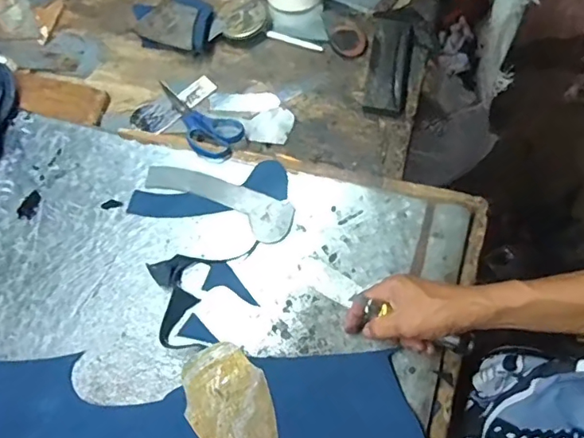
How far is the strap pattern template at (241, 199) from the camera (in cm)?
64.5
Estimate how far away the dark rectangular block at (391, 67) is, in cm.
72.5
